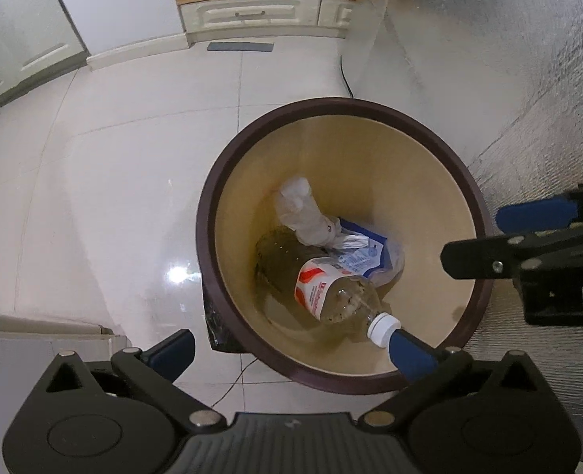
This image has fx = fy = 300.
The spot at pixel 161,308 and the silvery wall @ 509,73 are 81 centimetres apart.
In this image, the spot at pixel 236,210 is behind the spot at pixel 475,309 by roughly 7 centimetres.
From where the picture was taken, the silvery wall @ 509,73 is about 23 centimetres away.
